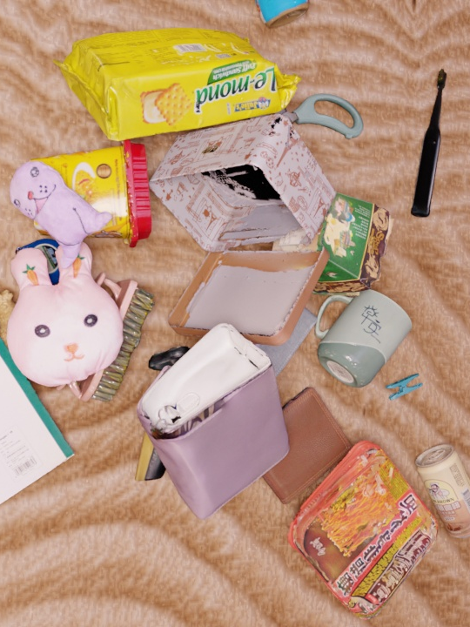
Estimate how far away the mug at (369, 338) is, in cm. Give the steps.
Opposite edges: (386, 295), (327, 371)
Actual size across the line of sight ~ 12.4 cm
Size in the image = sqrt((386 - 327)**2 + (371 - 295)**2) = 96 px
Focal length ~ 800 px
Distance = focal length * actual size / size in the image = 800 * 12.4 / 96 = 103.3 cm
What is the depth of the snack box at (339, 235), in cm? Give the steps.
Opposite edges: (390, 215), (314, 291)
Actual size across the line of sight ~ 13.2 cm
Size in the image = sqrt((390 - 314)**2 + (291 - 215)**2) = 107 px
Distance = focal length * actual size / size in the image = 800 * 13.2 / 107 = 98.7 cm
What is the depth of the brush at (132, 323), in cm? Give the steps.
Opposite edges: (129, 279), (97, 400)
Actual size across the line of sight ~ 14.2 cm
Size in the image = sqrt((129 - 97)**2 + (400 - 279)**2) = 125 px
Distance = focal length * actual size / size in the image = 800 * 14.2 / 125 = 90.9 cm
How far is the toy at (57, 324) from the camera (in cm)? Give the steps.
Opposite edges: (83, 244), (82, 381)
Actual size across the line of sight ~ 14.8 cm
Size in the image = sqrt((83 - 82)**2 + (381 - 244)**2) = 137 px
Distance = focal length * actual size / size in the image = 800 * 14.8 / 137 = 86.4 cm
